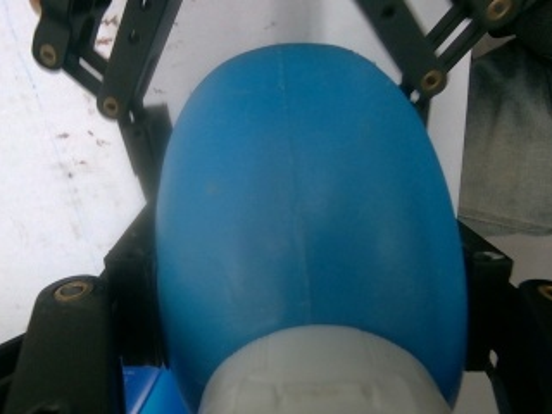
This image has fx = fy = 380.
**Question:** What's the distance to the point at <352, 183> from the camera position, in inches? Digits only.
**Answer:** 2.8

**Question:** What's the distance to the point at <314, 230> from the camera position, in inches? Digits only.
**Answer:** 2.7

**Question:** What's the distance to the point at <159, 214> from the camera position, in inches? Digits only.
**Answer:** 3.1

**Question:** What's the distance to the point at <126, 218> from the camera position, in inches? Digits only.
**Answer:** 11.8

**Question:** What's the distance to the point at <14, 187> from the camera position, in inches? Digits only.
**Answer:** 11.7

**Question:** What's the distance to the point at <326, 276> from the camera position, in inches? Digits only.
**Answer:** 2.6

